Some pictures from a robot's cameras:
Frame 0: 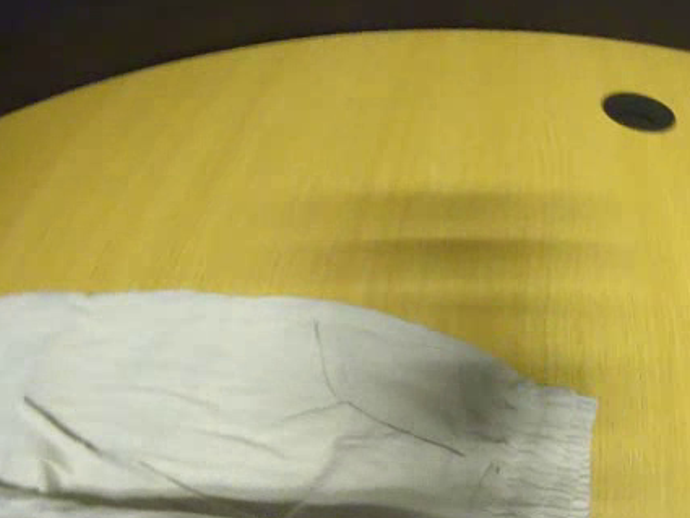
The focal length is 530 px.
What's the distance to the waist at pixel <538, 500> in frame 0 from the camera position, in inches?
6.4 inches.

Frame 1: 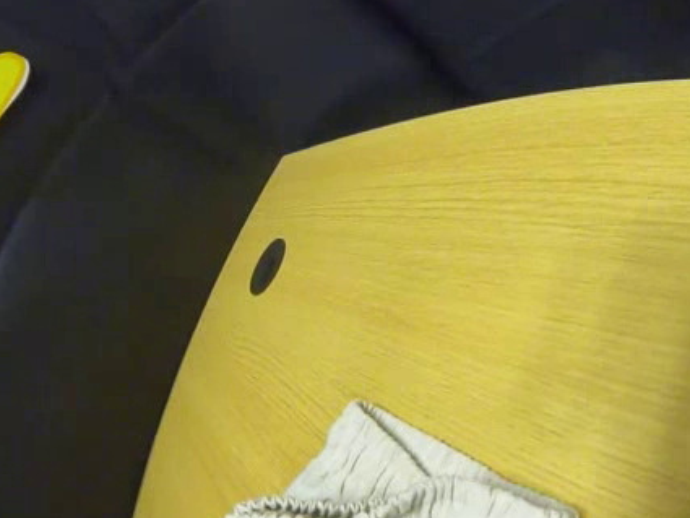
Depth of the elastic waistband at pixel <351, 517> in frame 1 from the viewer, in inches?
6.7 inches.

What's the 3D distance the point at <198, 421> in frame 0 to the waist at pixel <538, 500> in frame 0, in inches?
5.8 inches.

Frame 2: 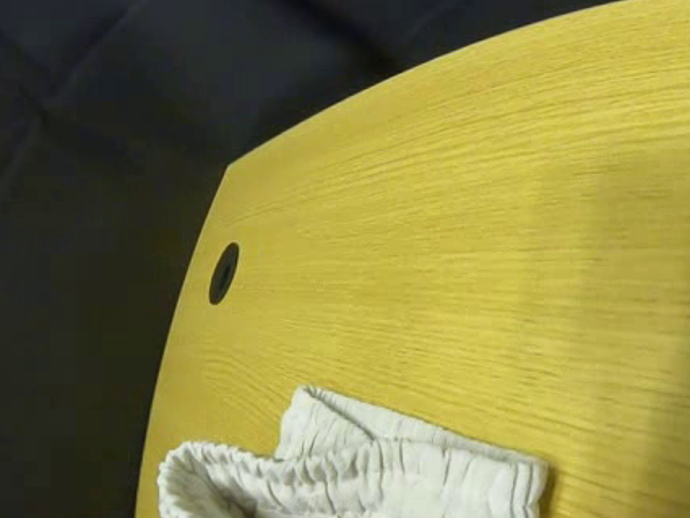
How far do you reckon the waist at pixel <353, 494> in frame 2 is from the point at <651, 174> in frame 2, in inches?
5.8 inches.

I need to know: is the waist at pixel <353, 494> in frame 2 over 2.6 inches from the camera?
Yes.

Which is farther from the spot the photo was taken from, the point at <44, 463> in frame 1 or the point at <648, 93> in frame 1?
The point at <44, 463> in frame 1.

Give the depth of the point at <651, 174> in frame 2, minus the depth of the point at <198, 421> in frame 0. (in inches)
-3.2 inches.

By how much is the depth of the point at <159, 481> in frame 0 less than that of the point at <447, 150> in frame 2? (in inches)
1.2 inches.

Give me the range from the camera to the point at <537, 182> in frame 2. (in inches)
6.6 inches.

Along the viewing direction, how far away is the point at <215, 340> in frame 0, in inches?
9.5 inches.

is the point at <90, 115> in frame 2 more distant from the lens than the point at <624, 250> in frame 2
Yes.

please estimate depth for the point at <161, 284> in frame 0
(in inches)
11.0 inches.

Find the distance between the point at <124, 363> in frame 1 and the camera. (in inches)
19.9 inches.

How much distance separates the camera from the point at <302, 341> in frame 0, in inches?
9.1 inches.

